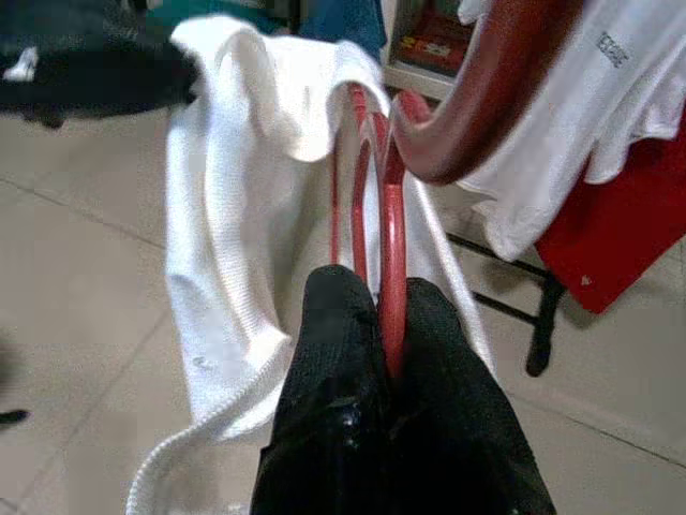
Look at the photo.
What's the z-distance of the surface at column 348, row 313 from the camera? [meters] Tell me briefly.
Depth: 0.070 m.

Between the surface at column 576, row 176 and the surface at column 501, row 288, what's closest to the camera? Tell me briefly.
Should be the surface at column 576, row 176.

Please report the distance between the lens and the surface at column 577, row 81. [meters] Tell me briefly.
0.561 m or so.

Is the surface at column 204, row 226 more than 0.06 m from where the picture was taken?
Yep.

